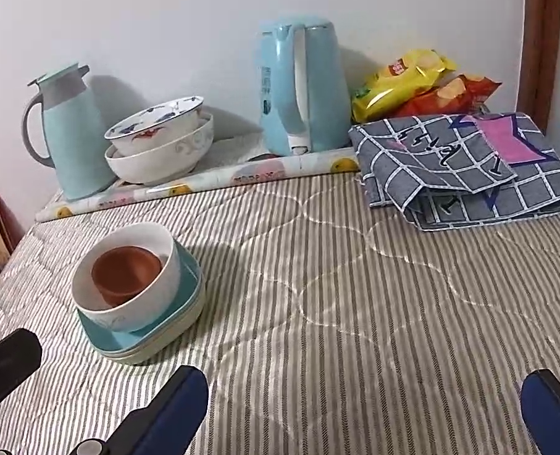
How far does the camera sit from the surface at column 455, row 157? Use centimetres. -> 44.2 cm
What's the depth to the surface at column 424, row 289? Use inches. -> 13.6 in
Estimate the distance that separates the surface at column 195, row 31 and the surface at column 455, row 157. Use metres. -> 0.493 m
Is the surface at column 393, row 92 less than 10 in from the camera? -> no
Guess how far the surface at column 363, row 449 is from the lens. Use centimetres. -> 24.2 cm
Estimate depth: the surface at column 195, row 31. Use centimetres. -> 61.0 cm
